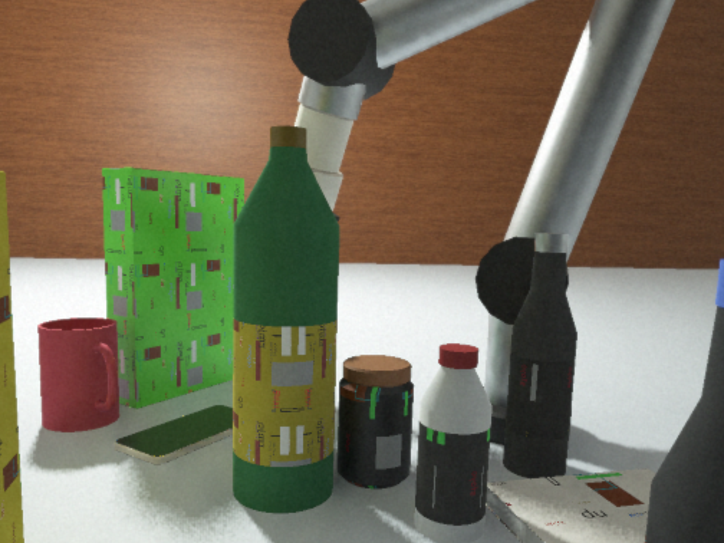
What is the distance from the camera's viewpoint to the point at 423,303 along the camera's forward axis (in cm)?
165.4

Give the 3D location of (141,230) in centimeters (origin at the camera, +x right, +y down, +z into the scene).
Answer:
(-26.1, -4.8, 69.8)

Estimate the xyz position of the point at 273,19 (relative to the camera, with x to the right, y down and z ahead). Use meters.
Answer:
(-0.403, -1.145, 2.736)

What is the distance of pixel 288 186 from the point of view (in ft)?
1.52

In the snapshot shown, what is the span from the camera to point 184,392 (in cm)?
77.1

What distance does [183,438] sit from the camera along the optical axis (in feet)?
1.97

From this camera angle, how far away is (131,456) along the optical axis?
0.57 m

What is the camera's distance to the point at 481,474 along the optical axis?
441mm

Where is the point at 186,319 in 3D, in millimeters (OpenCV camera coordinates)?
(-230, 63, 765)

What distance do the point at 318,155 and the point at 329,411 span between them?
1.063 ft

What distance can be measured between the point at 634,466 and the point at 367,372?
0.30m

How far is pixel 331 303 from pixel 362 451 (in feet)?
0.46

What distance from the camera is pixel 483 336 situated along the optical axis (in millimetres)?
1221

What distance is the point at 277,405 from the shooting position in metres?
0.46

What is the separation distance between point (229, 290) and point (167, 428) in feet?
0.81

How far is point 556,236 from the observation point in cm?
54.6
